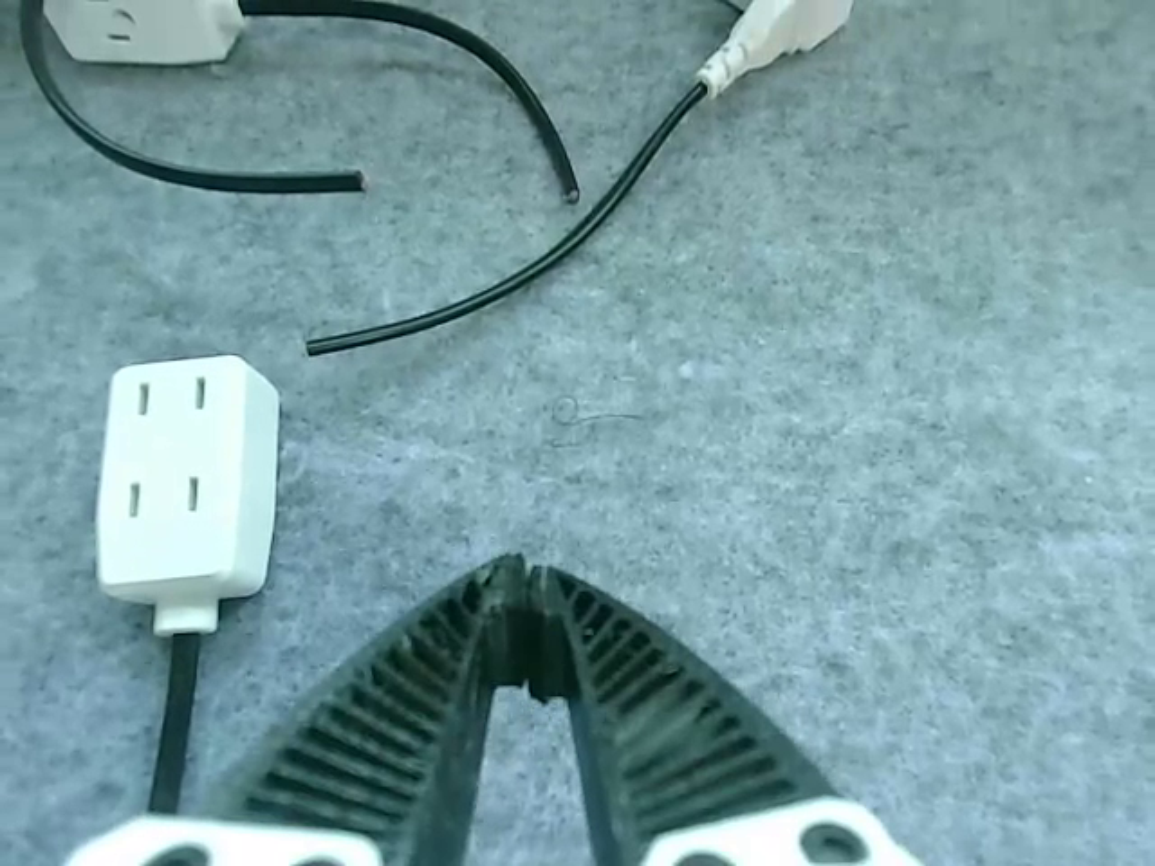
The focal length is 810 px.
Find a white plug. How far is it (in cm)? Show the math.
Location: (186, 506)
Opposite edges: (180, 631), (193, 359)
Span in the image = √((193 - 180)² + (631 - 359)²) = 272 px
Real span ≈ 5.5 cm
Distance = focal length · real span / span in the image = 810 · 5.5 / 272 = 16.4 cm
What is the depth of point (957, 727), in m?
0.159
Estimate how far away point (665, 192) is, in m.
0.219
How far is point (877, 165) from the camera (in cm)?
22.3
